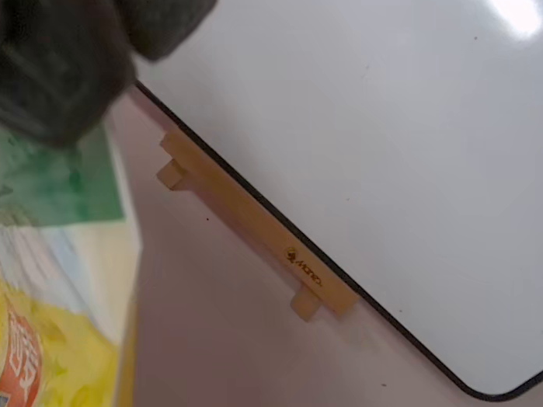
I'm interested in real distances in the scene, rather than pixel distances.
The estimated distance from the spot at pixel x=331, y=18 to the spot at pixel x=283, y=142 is 9cm.
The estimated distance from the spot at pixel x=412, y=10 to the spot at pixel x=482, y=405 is 32cm.
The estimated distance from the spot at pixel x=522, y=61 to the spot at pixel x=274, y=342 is 25cm.
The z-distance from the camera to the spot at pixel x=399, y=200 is 43cm.
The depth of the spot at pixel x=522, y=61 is 40cm.
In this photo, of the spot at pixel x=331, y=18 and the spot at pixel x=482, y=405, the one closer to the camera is the spot at pixel x=331, y=18.
